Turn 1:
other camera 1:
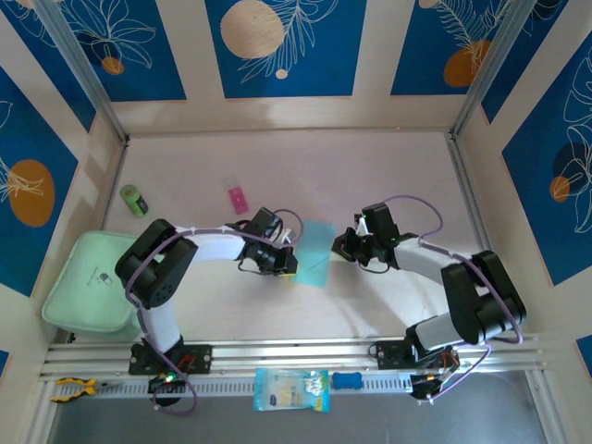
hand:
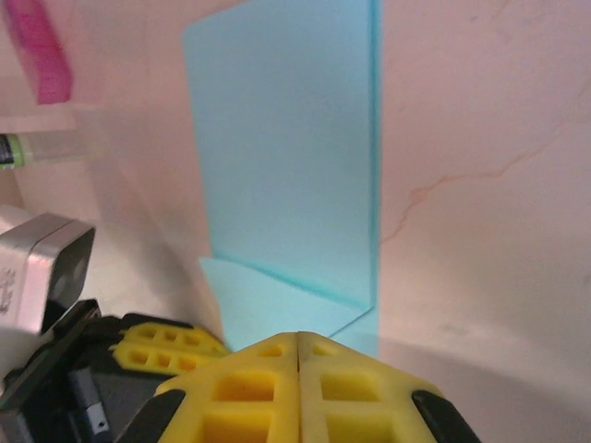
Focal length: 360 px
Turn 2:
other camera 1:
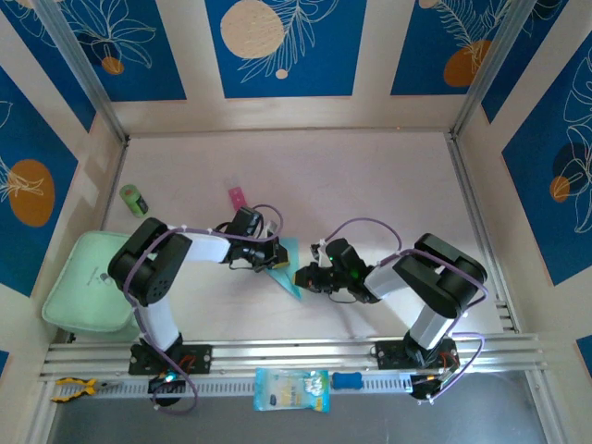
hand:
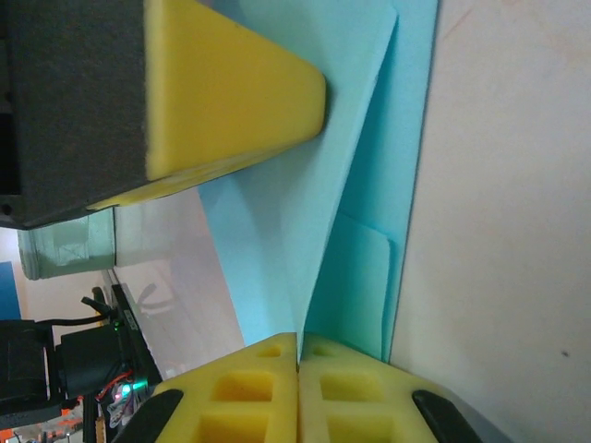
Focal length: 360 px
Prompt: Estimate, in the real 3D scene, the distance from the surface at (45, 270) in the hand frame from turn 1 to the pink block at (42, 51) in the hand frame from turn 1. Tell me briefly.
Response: My estimate is 213 mm.

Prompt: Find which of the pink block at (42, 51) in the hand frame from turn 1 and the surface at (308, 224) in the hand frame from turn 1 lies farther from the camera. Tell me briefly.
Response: The pink block at (42, 51) in the hand frame from turn 1, it's more distant.

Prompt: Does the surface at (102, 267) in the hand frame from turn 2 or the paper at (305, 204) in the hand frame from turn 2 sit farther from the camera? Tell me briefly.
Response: The more distant is the surface at (102, 267) in the hand frame from turn 2.

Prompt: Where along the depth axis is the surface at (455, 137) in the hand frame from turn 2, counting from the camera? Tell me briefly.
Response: Close to 60 mm.

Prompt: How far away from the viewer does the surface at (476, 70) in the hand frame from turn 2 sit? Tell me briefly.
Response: Approximately 56 mm.

